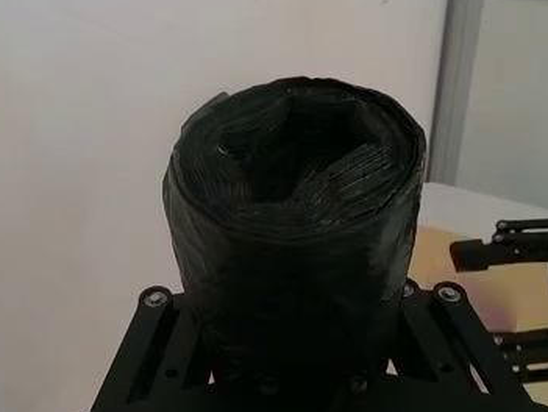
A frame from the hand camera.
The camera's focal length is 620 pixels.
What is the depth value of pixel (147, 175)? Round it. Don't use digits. twenty-nine centimetres
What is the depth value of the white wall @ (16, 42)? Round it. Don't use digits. twenty-one centimetres
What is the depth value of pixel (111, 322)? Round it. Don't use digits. twenty-nine centimetres
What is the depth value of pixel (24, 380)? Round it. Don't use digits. twenty-five centimetres
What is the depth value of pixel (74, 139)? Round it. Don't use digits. twenty-four centimetres
